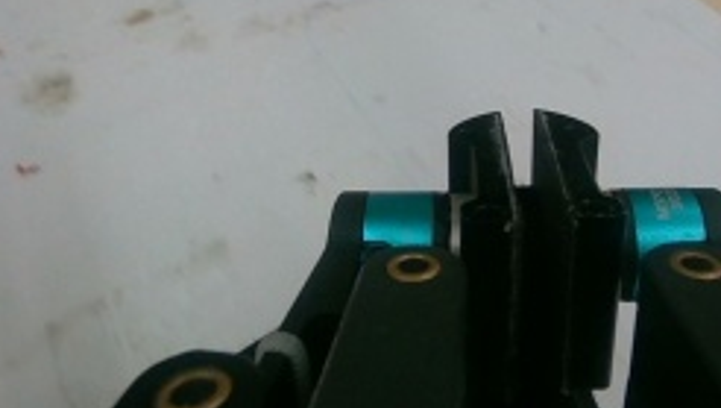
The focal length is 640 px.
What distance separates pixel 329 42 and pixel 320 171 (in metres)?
0.092

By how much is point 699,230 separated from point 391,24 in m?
0.302

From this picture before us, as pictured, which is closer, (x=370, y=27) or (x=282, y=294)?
(x=282, y=294)

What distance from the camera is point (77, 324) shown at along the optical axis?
0.905 feet

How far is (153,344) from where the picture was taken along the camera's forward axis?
265mm

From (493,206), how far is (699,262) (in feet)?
0.090

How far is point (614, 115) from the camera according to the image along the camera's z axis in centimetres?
29.9

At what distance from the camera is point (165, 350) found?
10.35 inches

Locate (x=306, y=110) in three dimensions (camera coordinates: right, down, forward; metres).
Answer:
(-0.026, -0.048, 0.330)

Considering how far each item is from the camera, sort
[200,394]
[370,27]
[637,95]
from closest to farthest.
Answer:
[200,394] < [637,95] < [370,27]

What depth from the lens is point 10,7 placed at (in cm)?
41.4

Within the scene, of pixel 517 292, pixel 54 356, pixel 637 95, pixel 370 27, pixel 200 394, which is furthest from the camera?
pixel 370 27

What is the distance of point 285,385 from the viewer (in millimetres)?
66

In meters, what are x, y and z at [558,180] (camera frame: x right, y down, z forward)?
(0.028, -0.003, 0.088)

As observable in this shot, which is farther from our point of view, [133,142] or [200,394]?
[133,142]

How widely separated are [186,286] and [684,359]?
9.54 inches

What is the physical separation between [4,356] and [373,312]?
252 millimetres

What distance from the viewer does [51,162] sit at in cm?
33.2

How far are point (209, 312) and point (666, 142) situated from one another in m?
0.218

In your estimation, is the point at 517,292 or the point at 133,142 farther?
the point at 133,142

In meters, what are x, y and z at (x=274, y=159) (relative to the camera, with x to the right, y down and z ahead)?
(-0.040, -0.021, 0.313)

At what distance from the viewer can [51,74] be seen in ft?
1.215

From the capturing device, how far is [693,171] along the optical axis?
274 mm
